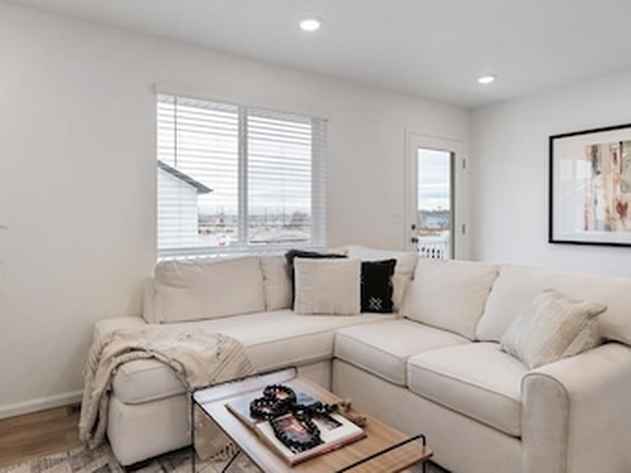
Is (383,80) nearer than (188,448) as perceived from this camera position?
No

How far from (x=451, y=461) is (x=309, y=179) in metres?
2.53

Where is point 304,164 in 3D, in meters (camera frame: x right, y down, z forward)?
(-0.10, -0.65, 3.85)

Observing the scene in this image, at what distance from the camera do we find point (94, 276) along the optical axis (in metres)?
2.87

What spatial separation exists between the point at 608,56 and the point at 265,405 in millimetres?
3675

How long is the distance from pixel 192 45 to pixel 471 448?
3056 mm

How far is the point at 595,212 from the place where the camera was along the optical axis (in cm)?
404

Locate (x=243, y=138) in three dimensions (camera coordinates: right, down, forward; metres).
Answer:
(-0.57, -0.79, 3.46)

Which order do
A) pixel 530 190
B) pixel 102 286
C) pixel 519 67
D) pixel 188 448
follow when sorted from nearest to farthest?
pixel 188 448, pixel 102 286, pixel 519 67, pixel 530 190

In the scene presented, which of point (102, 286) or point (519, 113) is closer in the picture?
point (102, 286)

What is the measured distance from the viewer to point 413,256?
10.4 ft

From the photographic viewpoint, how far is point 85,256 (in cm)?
283

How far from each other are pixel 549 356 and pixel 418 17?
6.96ft

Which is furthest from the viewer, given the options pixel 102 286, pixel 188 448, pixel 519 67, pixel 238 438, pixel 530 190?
pixel 530 190

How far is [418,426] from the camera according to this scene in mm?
2135

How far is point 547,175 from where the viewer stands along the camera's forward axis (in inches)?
173

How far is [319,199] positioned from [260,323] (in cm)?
151

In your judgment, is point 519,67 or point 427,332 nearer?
point 427,332

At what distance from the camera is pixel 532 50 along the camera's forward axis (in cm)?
329

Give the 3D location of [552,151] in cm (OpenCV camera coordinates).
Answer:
(235, -85, 431)

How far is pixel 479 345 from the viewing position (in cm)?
236

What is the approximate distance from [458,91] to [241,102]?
90.1 inches

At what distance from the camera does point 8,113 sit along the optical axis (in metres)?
2.55
